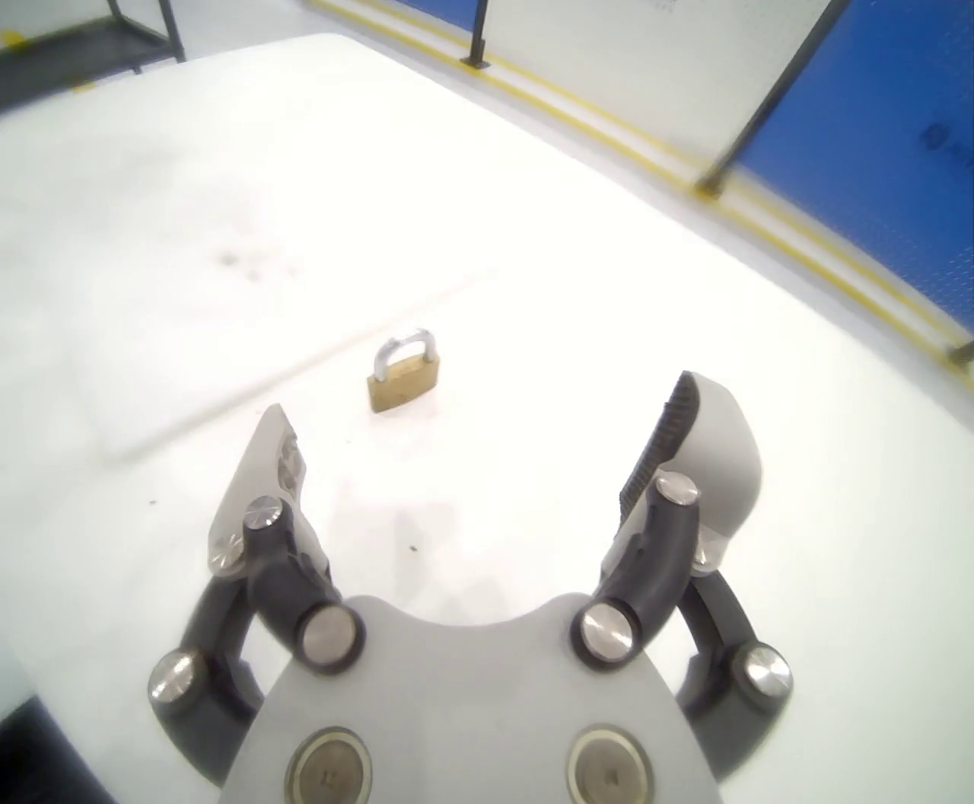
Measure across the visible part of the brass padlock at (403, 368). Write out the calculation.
True span ≈ 4.3 cm
Edge pixels: (368, 381), (438, 357)
Apparent span = √((438 − 368)² + (381 − 357)²) = 74 px
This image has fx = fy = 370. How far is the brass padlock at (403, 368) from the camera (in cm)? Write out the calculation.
Depth = focal length × true span / apparent span = 370 × 4.3 / 74 = 21.5 cm
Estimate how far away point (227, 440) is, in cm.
20.3
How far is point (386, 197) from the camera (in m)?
0.331
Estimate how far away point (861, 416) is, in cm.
31.7
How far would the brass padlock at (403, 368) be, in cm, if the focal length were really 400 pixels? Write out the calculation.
Depth = focal length × true span / apparent span = 400 × 4.3 / 74 = 23.2 cm
